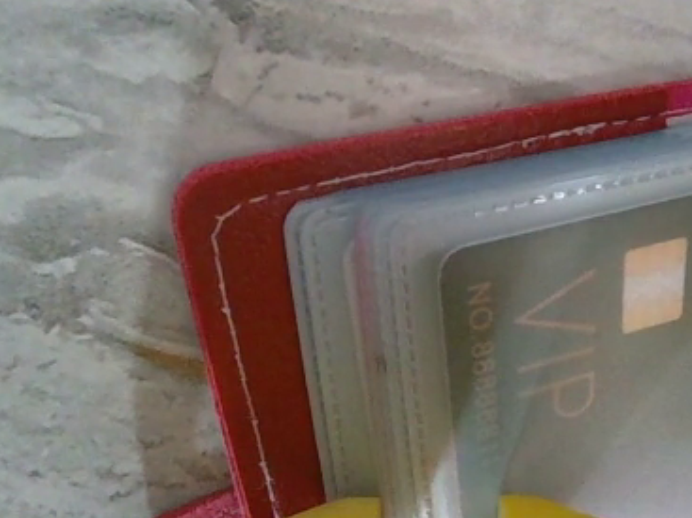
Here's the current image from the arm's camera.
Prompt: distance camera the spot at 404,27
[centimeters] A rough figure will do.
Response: Roughly 8 centimeters.

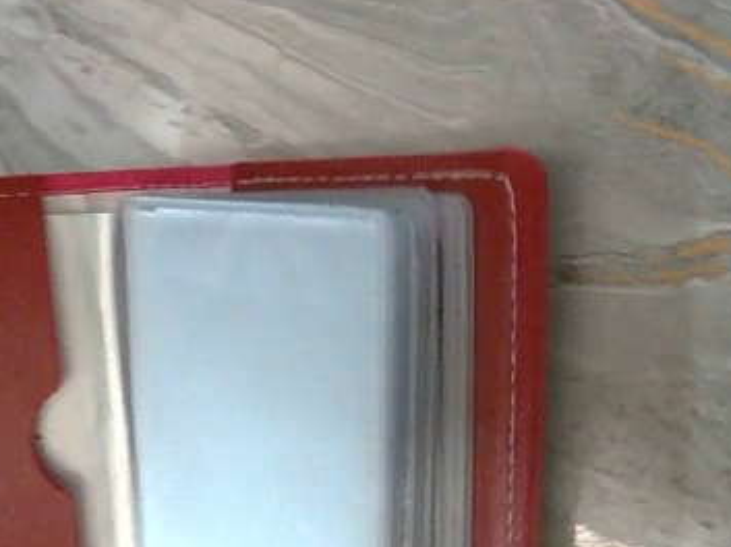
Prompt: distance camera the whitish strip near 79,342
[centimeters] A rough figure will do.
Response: Roughly 15 centimeters.

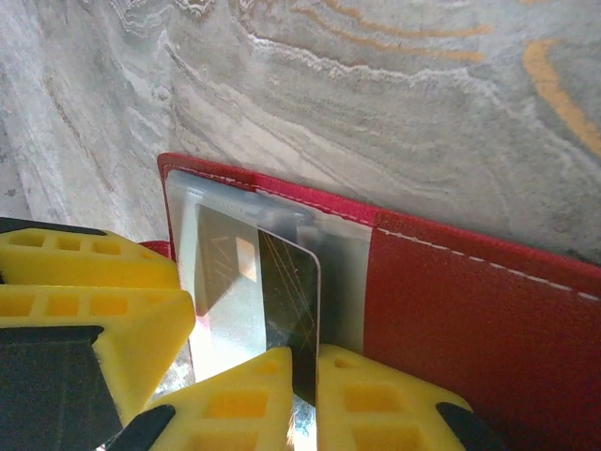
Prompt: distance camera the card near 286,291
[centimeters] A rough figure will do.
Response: Roughly 9 centimeters.

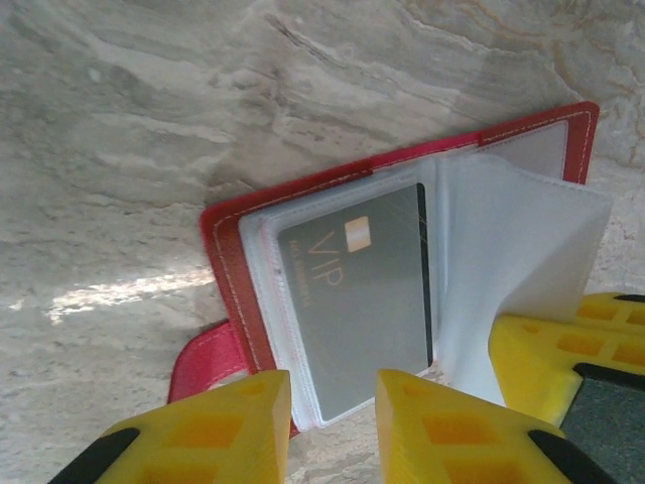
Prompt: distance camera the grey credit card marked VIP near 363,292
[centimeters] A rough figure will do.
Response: Roughly 14 centimeters.

